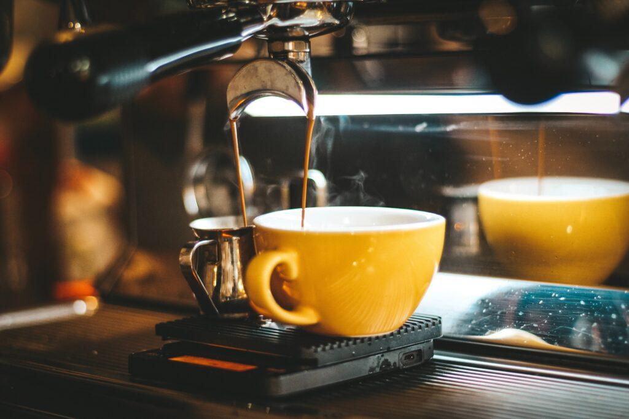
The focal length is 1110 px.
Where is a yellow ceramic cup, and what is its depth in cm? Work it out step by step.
Pixel: (344, 267)
Edge pixels: (246, 278), (439, 257)
Apparent size = √((439 − 246)² + (278 − 257)²) = 194 px
True size ≈ 9.9 cm
Distance = focal length × true size ÷ apparent size = 1110 × 9.9 ÷ 194 = 56.6 cm
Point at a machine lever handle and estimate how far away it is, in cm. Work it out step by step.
Pixel: (130, 58)
Edge pixels: (28, 90), (262, 19)
Apparent size = √((262 − 28)² + (90 − 19)²) = 245 px
True size ≈ 10.6 cm
Distance = focal length × true size ÷ apparent size = 1110 × 10.6 ÷ 245 = 48.0 cm
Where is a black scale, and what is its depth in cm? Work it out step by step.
Pixel: (277, 354)
Edge pixels: (129, 359), (430, 349)
Apparent size = √((430 − 129)² + (359 − 349)²) = 301 px
True size ≈ 15.6 cm
Distance = focal length × true size ÷ apparent size = 1110 × 15.6 ÷ 301 = 57.5 cm
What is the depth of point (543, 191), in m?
0.627
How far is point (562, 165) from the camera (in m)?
0.620
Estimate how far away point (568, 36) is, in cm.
58.7
